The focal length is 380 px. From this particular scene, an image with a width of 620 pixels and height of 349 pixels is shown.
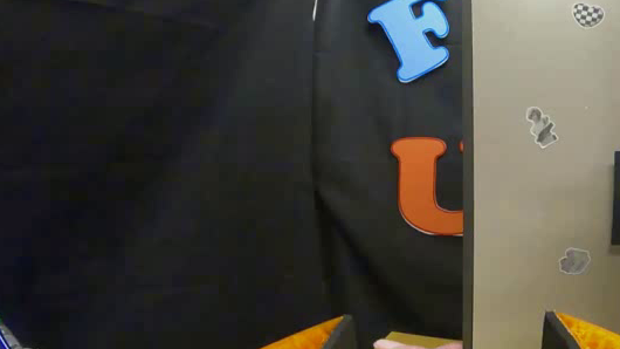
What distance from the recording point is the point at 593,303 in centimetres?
40.7

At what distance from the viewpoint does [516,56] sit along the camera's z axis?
1.437 ft

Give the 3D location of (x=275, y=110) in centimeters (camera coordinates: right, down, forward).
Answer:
(-10.2, -19.4, 102.6)

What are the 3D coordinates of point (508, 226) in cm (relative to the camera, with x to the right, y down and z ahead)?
(27.5, 8.8, 47.0)

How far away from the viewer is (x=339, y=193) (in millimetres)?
1156

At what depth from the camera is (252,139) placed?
97.2 cm

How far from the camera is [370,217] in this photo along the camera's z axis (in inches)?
44.03

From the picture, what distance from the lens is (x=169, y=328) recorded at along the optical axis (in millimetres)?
776

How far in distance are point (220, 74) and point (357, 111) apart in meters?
0.44

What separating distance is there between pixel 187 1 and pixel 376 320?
1.18 metres

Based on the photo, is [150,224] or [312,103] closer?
[150,224]

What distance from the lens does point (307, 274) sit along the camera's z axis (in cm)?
113.1

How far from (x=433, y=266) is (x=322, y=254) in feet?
1.23

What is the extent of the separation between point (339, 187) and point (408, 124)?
1.005ft

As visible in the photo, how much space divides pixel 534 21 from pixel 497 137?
8.03 inches

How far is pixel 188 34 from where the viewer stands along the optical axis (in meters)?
0.79

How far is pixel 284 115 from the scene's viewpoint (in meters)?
1.05

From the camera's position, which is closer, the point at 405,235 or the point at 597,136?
the point at 597,136

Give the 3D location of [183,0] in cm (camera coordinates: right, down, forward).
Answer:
(-33.5, -42.7, 75.4)

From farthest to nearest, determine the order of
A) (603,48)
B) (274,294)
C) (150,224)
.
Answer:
(274,294) > (150,224) > (603,48)

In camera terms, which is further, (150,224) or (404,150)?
(404,150)

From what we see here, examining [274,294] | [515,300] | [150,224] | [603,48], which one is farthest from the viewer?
[274,294]

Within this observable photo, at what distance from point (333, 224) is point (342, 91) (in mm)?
465
